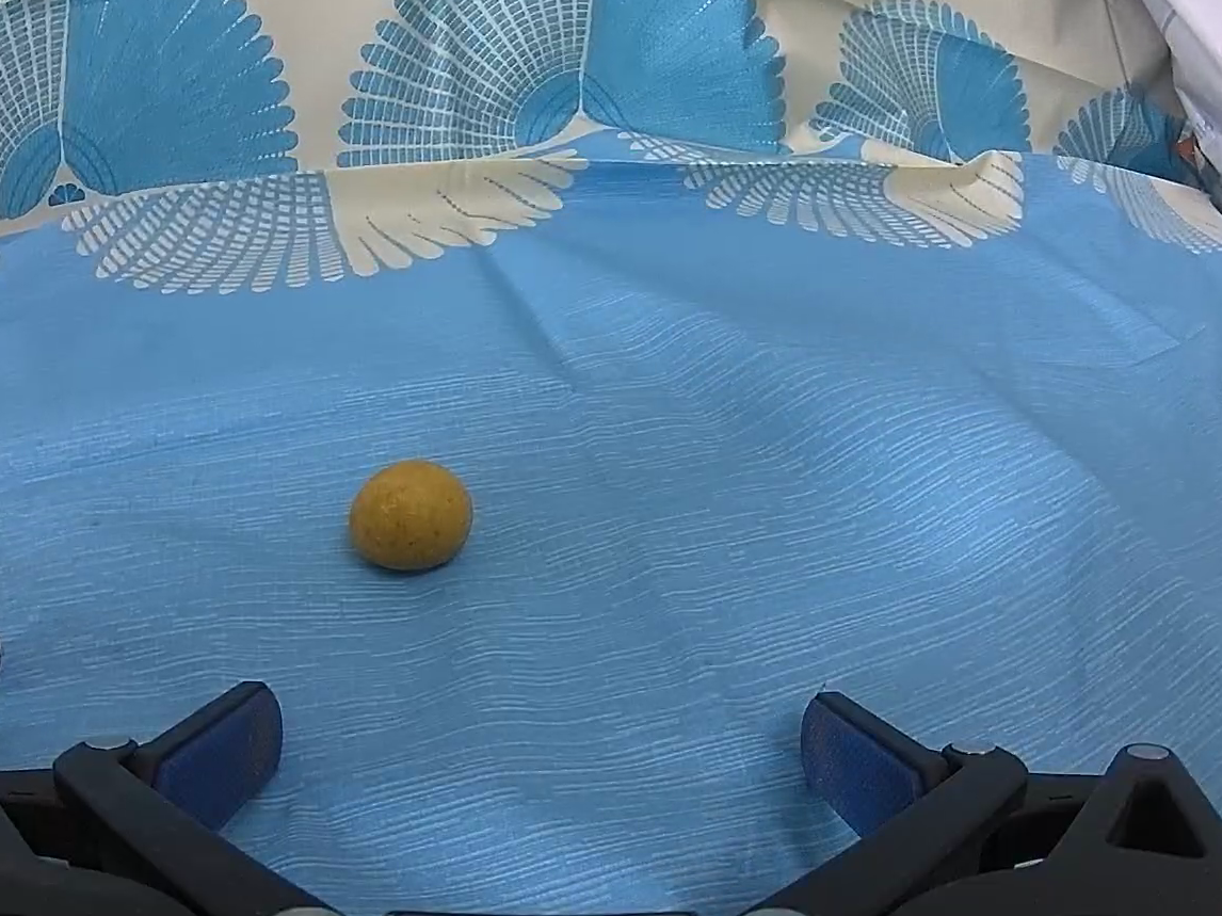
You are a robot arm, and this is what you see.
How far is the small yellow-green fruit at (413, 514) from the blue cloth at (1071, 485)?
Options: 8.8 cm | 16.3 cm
16.3 cm
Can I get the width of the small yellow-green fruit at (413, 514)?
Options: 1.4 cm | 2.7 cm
2.7 cm
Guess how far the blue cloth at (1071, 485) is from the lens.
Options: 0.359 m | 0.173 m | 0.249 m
0.173 m
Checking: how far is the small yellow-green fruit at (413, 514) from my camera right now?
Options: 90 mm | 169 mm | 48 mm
169 mm
